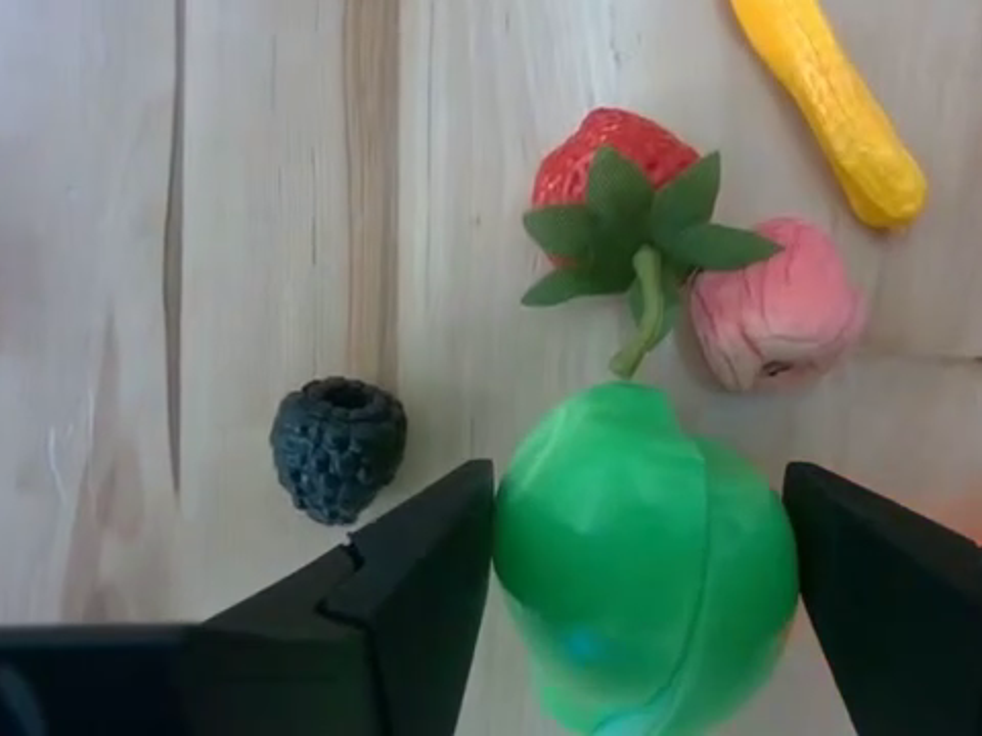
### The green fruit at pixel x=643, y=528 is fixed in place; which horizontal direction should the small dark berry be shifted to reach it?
right

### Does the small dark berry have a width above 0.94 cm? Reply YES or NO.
YES

